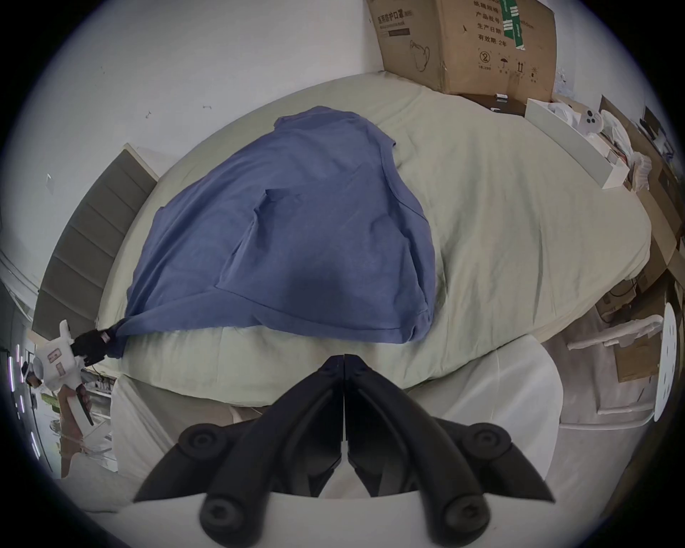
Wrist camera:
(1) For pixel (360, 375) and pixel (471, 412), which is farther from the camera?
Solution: pixel (471, 412)
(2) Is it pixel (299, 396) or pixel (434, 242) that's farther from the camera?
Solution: pixel (434, 242)
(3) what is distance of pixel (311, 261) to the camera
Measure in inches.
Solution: 8.3 inches
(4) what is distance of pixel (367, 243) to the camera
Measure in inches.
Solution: 8.0 inches
